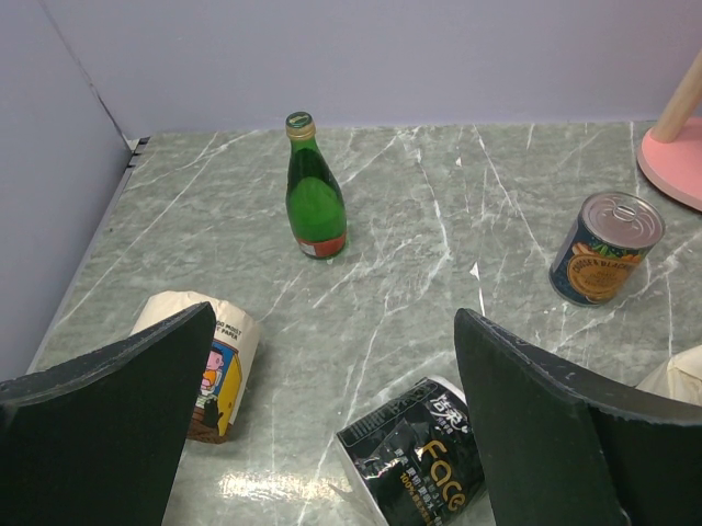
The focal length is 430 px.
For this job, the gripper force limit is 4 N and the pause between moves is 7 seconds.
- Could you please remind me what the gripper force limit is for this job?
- The gripper force limit is 4 N.
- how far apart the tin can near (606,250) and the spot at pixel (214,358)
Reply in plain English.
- Somewhere around 373 mm.
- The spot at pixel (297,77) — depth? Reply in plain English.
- It's 636 mm away.
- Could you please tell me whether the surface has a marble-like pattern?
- Yes, it does.
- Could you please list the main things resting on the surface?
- Green bottle, tin can, black packet, paper bag, pink round base with a wooden post, pale item at the right edge
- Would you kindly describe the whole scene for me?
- A grey, marble-patterned surface stands against plain pale walls, with two dark gripper fingers reaching in from the bottom. A green bottle stands towards the back, a tin can is on the right, and a black packet and a printed paper bag are nearer the front. A pink round base with a wooden post is partly visible at the right edge.
